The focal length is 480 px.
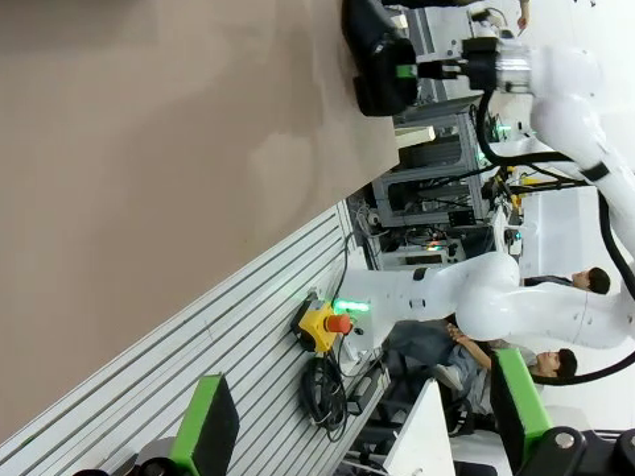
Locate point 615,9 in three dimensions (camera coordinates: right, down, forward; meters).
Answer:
(2.190, -1.719, 2.797)

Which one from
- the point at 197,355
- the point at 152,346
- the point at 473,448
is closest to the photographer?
the point at 152,346

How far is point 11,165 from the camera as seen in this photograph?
0.361 meters

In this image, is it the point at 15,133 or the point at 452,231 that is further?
the point at 452,231

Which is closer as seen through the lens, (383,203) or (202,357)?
(202,357)

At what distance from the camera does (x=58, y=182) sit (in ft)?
1.328

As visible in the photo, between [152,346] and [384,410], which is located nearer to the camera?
[152,346]

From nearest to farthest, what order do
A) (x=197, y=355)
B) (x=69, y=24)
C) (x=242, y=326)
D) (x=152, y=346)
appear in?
(x=69, y=24) < (x=152, y=346) < (x=197, y=355) < (x=242, y=326)

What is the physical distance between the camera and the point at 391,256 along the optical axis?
3.033 meters

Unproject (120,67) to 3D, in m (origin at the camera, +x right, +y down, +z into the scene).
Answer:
(-0.214, -0.182, 0.467)

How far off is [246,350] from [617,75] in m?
3.513

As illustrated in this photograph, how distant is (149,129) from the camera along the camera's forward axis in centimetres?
50.4

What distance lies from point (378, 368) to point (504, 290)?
45.9 cm

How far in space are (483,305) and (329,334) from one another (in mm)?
308

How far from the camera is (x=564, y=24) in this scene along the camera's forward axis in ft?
9.953

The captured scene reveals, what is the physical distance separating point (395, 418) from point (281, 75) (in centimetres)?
237.2

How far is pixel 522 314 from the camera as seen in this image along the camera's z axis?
34.04 inches

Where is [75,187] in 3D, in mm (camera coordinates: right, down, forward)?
(-233, -48, 422)

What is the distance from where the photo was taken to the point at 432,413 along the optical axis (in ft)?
4.028

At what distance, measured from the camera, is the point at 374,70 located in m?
0.828

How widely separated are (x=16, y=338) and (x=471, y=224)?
8.443 ft

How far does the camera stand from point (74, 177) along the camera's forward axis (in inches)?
16.58

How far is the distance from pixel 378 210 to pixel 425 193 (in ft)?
0.992
